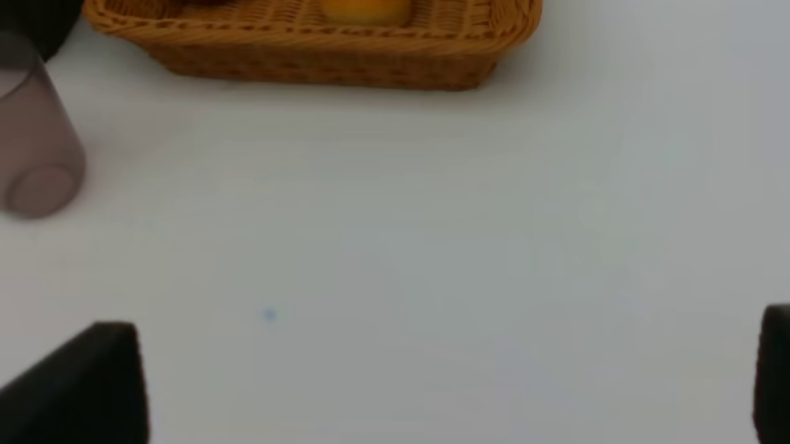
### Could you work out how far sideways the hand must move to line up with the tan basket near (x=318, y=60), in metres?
left 0.069

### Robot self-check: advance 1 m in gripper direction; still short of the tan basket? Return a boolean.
False

